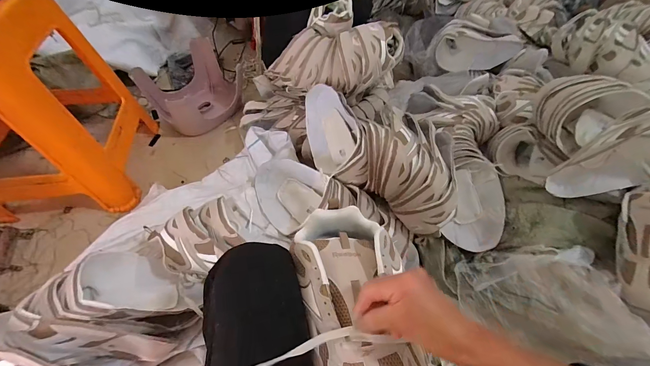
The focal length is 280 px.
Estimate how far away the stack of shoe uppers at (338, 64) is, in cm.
78.5
